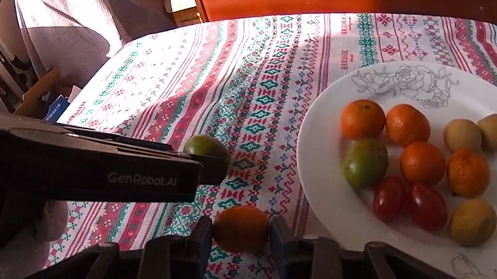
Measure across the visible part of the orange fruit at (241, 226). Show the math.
Real span ~ 2.2 cm
Opposite edges: (241, 205), (241, 253)
Span in the image = 253 - 205 = 48 px
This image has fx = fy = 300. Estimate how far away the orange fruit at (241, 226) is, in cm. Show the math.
Depth = focal length * real span / span in the image = 300 * 2.2 / 48 = 13.8 cm
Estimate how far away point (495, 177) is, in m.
0.151
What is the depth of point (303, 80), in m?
0.269
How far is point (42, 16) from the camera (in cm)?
49.8
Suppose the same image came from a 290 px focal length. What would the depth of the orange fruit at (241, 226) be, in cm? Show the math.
Depth = focal length * real span / span in the image = 290 * 2.2 / 48 = 13.3 cm
